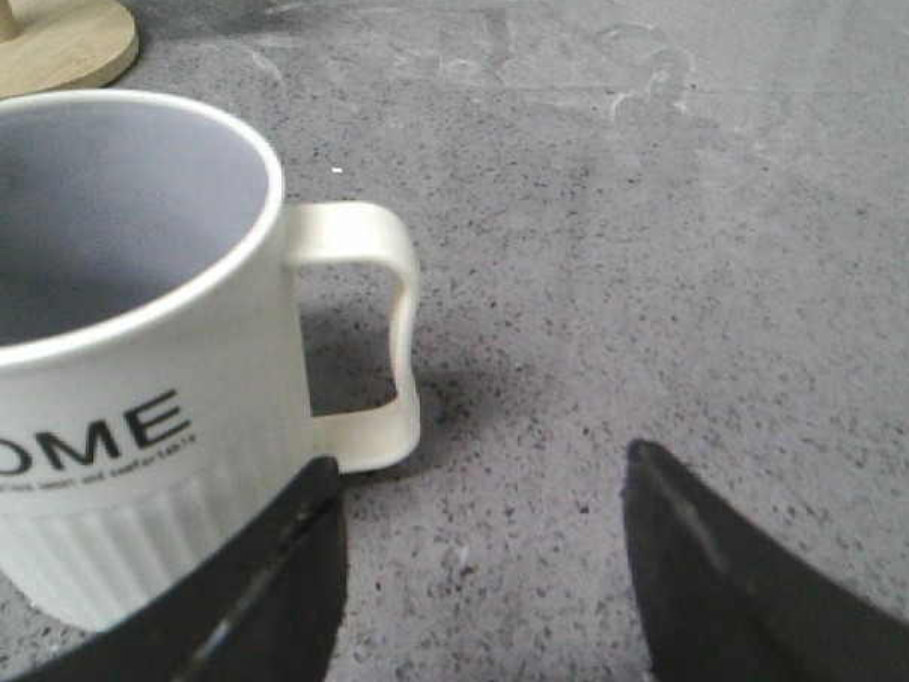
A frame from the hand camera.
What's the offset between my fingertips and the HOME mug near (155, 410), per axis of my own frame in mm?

55 left, 12 up, 9 forward

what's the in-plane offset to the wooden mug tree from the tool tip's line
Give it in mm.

198 left, 65 up

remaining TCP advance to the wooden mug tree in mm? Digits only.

284

